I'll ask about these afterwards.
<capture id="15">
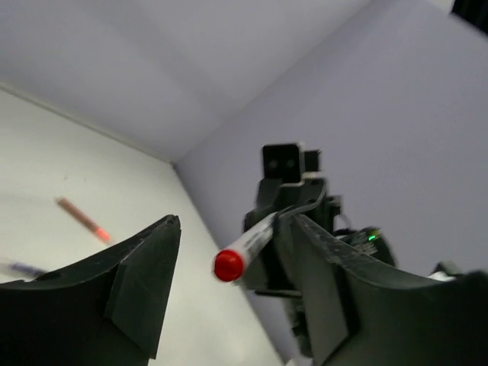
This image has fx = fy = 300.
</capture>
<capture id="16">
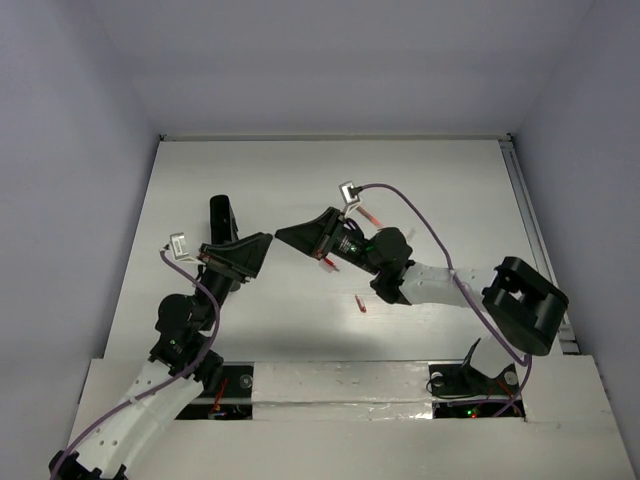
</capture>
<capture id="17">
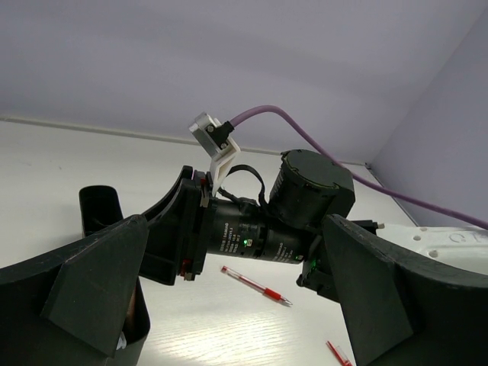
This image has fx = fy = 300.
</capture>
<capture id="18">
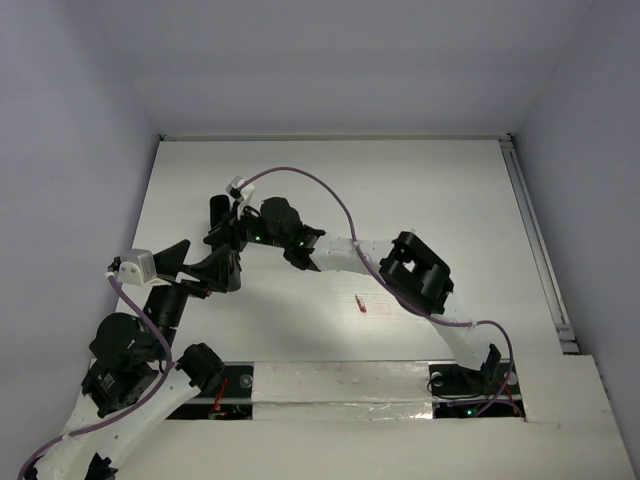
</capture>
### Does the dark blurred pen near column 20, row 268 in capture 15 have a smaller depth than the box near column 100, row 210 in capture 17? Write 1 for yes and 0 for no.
1

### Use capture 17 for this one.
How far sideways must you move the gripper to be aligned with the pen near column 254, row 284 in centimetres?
right: 2.1

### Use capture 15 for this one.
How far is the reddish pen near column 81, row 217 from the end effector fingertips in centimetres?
44.1

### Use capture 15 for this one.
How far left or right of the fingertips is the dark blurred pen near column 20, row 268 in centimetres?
left: 26.6

